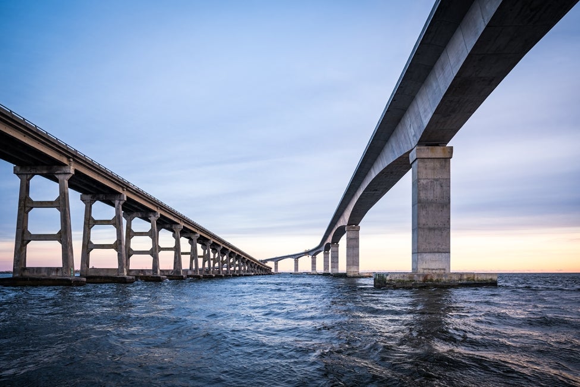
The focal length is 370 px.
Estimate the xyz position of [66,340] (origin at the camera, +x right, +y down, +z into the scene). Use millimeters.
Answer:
(-4313, 2846, 7141)

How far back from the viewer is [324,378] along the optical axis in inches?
182

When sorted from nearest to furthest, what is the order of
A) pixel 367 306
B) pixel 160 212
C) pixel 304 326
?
pixel 304 326, pixel 367 306, pixel 160 212

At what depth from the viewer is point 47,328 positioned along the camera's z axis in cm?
855

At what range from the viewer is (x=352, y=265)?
2758 inches

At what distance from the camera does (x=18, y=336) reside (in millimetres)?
7633

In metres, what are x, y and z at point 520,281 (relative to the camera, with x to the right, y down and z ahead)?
(25.56, 9.78, 40.91)

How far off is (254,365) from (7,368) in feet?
11.2

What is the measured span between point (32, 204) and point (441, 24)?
29168mm

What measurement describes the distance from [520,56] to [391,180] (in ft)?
82.4

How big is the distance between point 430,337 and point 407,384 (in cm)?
299

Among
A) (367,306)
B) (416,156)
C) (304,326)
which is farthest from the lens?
(416,156)

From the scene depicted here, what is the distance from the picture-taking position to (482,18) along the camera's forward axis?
14.4 meters

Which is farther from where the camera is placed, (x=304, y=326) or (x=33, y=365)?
(x=304, y=326)

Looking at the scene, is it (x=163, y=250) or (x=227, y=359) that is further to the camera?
(x=163, y=250)

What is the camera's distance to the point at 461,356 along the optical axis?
549 centimetres

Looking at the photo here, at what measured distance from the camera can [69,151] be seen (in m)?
27.7

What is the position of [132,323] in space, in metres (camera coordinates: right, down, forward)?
(-4.08, 3.37, 9.59)

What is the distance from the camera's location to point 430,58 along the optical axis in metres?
19.3

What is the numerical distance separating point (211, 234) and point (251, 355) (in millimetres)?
67424

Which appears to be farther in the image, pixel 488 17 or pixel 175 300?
pixel 175 300

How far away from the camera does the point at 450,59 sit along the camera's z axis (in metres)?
17.8

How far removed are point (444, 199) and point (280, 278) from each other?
58184 mm
